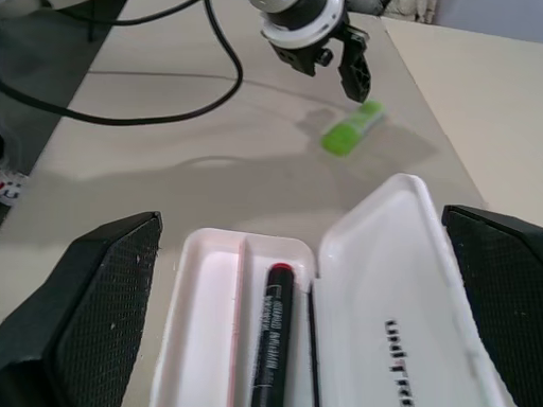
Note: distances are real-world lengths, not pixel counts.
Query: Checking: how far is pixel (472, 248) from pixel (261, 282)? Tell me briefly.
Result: Somewhere around 20.9 cm.
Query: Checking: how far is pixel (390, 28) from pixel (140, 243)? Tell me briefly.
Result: Somewhere around 70.2 cm.
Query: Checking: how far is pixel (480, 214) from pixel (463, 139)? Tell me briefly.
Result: Somewhere around 44.0 cm.
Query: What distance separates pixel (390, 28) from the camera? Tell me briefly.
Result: I'd say 68.1 cm.
